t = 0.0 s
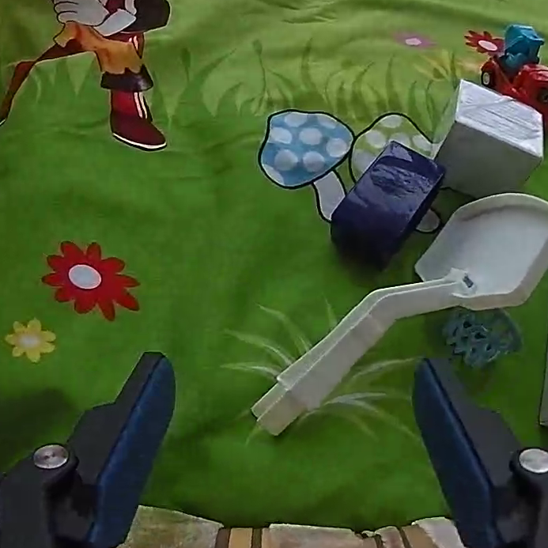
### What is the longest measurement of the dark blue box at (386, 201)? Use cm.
5.3 cm

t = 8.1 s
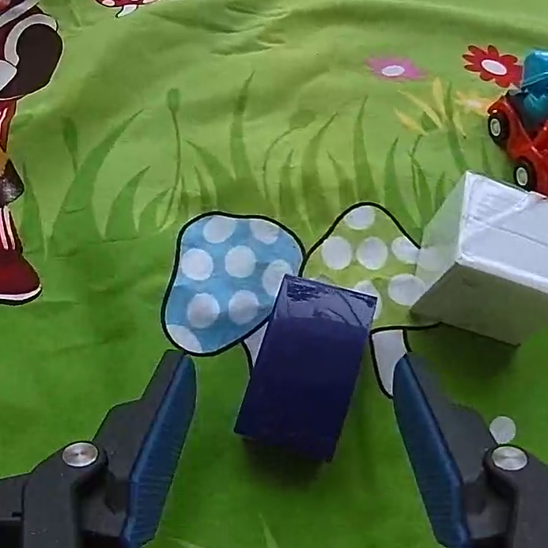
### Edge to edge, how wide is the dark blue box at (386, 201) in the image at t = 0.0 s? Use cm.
2.9 cm

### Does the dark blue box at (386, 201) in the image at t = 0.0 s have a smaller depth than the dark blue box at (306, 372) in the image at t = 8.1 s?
No

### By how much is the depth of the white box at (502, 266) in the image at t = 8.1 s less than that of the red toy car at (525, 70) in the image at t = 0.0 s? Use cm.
11.2 cm

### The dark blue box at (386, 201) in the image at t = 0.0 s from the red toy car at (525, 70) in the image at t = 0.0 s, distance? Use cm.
12.9 cm

